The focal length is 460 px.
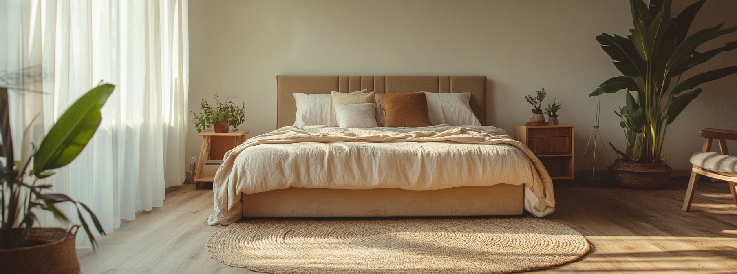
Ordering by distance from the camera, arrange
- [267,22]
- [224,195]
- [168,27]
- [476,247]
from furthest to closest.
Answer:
1. [267,22]
2. [168,27]
3. [224,195]
4. [476,247]

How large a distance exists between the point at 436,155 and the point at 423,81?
1957 millimetres

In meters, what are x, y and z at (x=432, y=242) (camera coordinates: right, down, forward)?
(0.32, 0.53, 2.31)

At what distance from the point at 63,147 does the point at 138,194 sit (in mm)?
1710

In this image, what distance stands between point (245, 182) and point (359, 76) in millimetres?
2168

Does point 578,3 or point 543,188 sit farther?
point 578,3

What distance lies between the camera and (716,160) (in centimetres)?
276

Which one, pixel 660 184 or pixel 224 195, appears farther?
pixel 660 184

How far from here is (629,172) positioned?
13.1ft

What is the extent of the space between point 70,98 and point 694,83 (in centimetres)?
449

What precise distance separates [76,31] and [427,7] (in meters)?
3.17

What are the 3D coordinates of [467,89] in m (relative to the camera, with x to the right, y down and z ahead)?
(0.98, -0.46, 4.56)

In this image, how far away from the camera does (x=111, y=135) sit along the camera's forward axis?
2572mm

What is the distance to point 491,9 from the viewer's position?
4609 mm

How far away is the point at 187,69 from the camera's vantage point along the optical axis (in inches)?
162

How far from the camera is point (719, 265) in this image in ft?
6.57

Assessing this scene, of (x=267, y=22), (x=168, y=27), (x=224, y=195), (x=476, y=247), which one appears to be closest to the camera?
(x=476, y=247)

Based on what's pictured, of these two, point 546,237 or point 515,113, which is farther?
point 515,113

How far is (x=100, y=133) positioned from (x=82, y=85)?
0.30m

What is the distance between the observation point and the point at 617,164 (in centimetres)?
412

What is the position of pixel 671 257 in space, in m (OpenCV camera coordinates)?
(1.38, 0.55, 2.10)

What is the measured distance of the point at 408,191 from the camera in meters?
2.74

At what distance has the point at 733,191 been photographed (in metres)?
3.14
